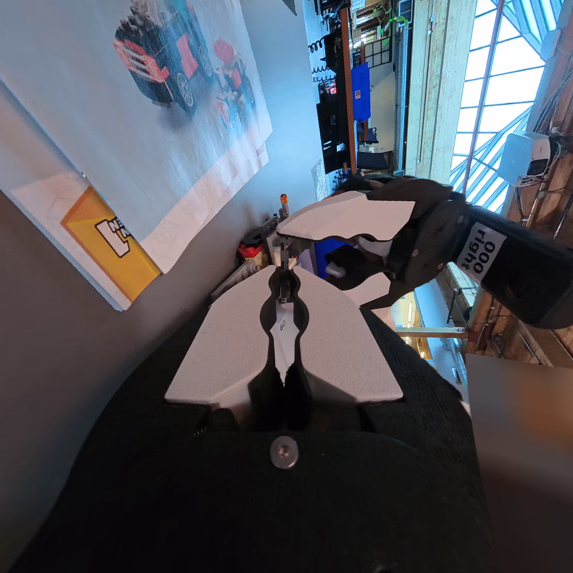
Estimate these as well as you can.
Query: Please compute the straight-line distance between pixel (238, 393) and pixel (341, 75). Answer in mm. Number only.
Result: 1818
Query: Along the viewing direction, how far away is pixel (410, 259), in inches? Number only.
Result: 7.1
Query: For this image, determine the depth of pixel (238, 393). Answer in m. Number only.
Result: 0.066
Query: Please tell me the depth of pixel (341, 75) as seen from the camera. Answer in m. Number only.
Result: 1.365
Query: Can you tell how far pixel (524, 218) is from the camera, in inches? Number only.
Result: 135.4
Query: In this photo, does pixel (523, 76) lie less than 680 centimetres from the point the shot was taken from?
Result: yes
